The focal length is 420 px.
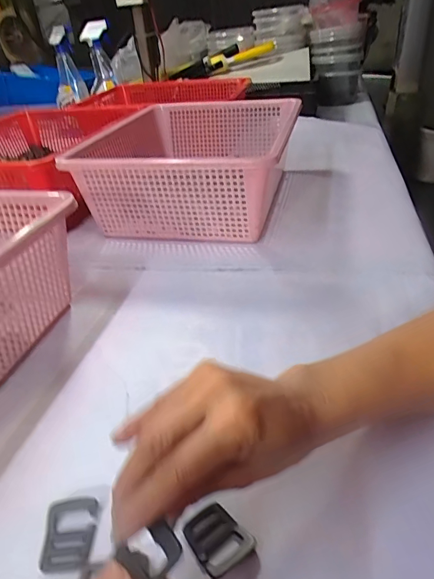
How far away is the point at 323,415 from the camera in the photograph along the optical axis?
24.7cm

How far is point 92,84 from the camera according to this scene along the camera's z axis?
1142 mm

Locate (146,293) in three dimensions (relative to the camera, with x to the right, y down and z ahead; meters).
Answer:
(-0.084, 0.005, 0.495)

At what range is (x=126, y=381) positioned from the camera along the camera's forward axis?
1.292ft

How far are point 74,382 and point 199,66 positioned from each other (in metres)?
1.016

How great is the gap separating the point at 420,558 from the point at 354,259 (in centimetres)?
34.1

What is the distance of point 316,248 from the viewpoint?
0.545 m

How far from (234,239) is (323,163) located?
371 mm

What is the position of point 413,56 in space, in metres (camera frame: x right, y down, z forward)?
(1.049, -1.241, 2.221)

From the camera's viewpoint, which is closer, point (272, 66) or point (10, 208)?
point (10, 208)

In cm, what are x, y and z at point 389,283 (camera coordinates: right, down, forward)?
(19.6, -0.7, 47.4)

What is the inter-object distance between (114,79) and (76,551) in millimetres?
1139

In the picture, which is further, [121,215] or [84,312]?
[121,215]

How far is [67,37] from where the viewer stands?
103.4cm

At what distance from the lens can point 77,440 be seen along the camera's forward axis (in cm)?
33.9

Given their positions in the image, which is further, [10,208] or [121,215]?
[121,215]

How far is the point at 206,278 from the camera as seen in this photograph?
20.35 inches

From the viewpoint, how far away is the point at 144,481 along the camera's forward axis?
0.663ft

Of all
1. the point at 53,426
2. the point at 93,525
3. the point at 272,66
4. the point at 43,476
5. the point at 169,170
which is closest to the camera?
the point at 93,525

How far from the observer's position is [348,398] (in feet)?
0.851

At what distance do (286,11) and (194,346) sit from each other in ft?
3.981

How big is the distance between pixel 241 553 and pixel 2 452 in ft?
0.671

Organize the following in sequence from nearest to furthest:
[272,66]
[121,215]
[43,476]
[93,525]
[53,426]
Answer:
[93,525] → [43,476] → [53,426] → [121,215] → [272,66]
